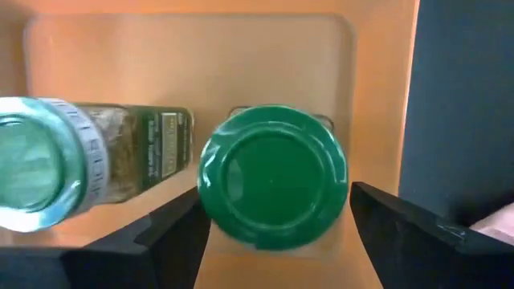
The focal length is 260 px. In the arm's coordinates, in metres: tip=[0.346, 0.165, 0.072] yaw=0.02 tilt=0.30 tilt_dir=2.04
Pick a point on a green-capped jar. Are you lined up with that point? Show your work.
Green-capped jar: pixel (273, 186)
Spot straight below the gripper: (283, 192)
Gap right in the image ≈ -0.001 m
Gap up in the image ≈ 0.010 m
Image right, in the arm's axes = (cos(yaw), sin(yaw)) = (cos(0.02), sin(0.02)) = (1.000, 0.020)
Image up, in the arm's axes = (-sin(yaw), cos(yaw)) = (-0.020, 1.000)
Move = gap right * image right + gap up * image up = -0.001 * (1.000, 0.020) + 0.010 * (-0.020, 1.000) = (-0.001, 0.010) m
Target = tip + move = (0.346, 0.165) + (-0.001, 0.010) = (0.345, 0.175) m
Length of the move = sqrt((-0.001)^2 + 0.010^2) = 0.010 m
Lined up (within 0.02 m)? 0.010 < 0.02, so yes
